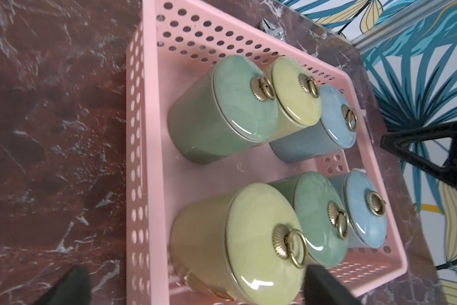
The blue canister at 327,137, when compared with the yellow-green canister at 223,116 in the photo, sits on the right.
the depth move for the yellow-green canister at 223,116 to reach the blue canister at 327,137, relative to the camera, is farther
